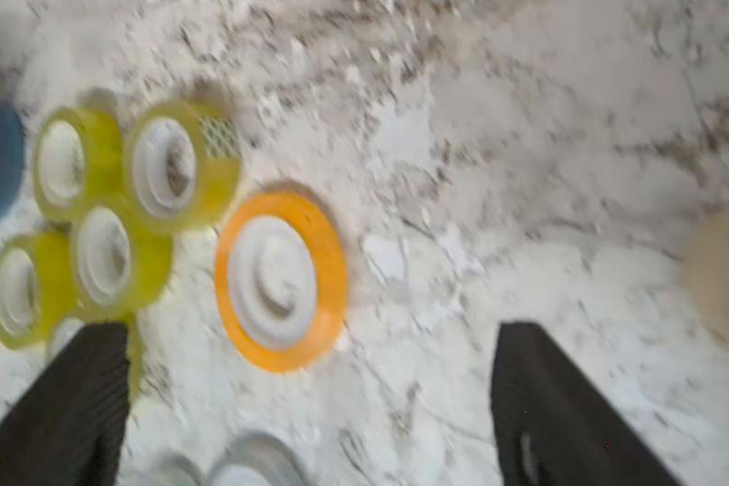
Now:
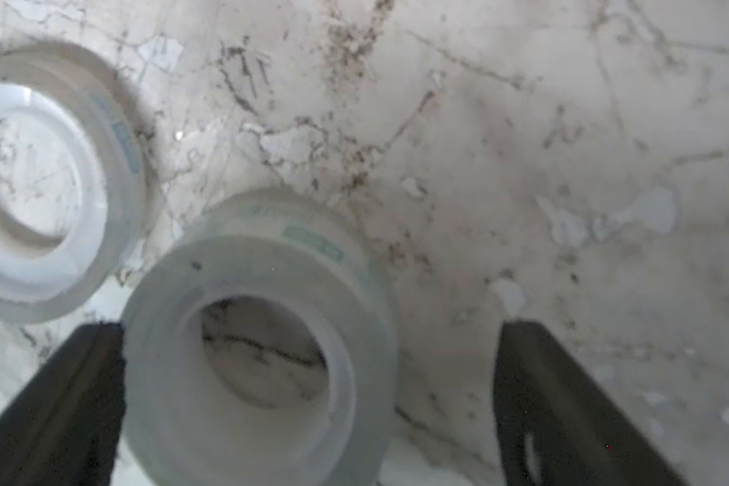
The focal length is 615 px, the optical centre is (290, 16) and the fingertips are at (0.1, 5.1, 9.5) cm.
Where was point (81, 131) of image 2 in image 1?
out of view
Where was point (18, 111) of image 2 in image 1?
[249, 482]
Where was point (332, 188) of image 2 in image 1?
out of view
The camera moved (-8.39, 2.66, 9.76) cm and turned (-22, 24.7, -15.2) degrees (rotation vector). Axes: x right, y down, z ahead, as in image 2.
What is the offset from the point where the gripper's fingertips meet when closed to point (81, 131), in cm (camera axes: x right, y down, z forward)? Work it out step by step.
In image 1: out of view, so can't triangulate
Depth by eye ≈ 10.8 cm
Right of the camera = (x − centre x) × depth / focal length = (81 − 290) × 10.8 / 615 = -3.7 cm
Down from the camera = (y − centre y) × depth / focal length = (131 − 16) × 10.8 / 615 = 2.0 cm
From the fingertips = (right, down, depth) − fingertips = (-3.7, 2.0, 10.8) − (0.1, 5.1, 9.5) = (-3.8, -3.1, 1.3) cm
Between the fingers? no
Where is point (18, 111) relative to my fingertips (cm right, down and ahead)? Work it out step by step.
In image 1: (249, 482)
Lens distortion: small
Without the rotation = (249, 482) rotated by (22, -24.7, 15.2) degrees = (-101, 166)
Disparity in x = -101 − 18 = -119 px
Pixels from centre = -101 − 290 = -391 px
Depth = (focal length × move right − pixels from centre × move ahead) / disparity = (615 × (-8.39) − (-391) × 9.76) / (-119) = (-5159.85 − (-3816.16)) / (-119) = -1343.69 / (-119) = 11.3 cm
Right of the camera = (x − centre x) × depth / focal length = (18 − 290) × 11.3 / 615 = -5.0 cm
Down from the camera = (y − centre y) × depth / focal length = (111 − 16) × 11.3 / 615 = 1.7 cm
From the fingertips = (right, down, depth) − fingertips = (-5.0, 1.7, 11.3) − (0.1, 5.1, 9.5) = (-5.1, -3.4, 1.8) cm
Between the fingers? no
